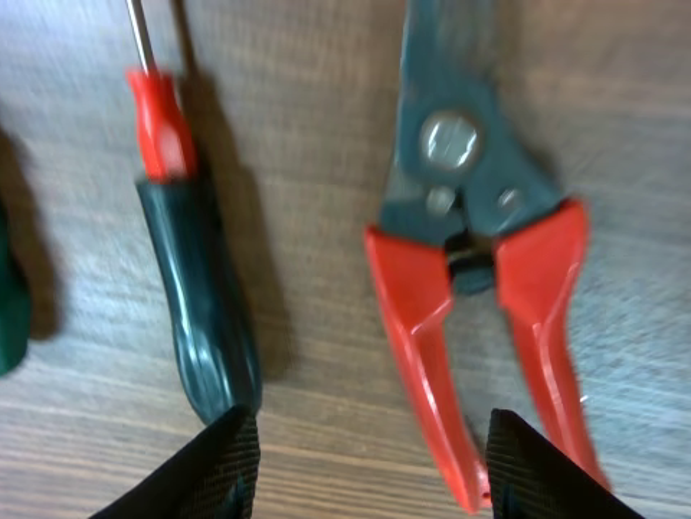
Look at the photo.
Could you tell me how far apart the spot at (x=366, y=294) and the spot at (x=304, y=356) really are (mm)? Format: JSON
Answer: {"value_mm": 30}
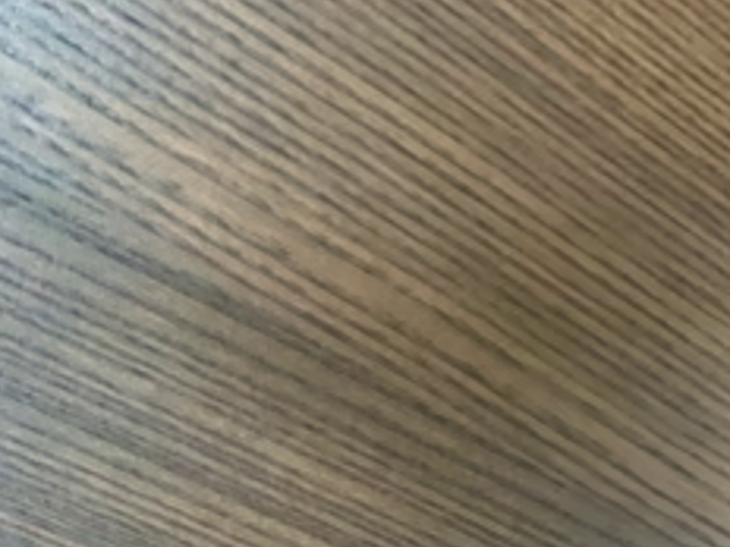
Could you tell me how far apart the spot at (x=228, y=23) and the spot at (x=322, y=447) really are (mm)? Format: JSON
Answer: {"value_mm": 69}
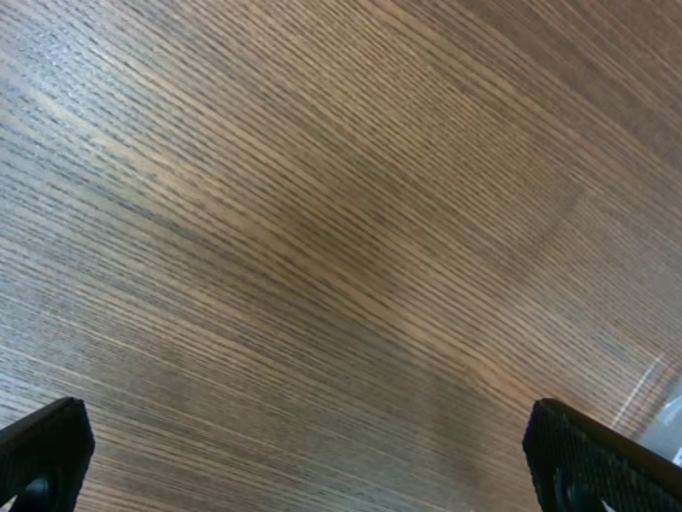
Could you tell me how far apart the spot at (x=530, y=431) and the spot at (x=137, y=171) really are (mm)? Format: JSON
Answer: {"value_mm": 138}
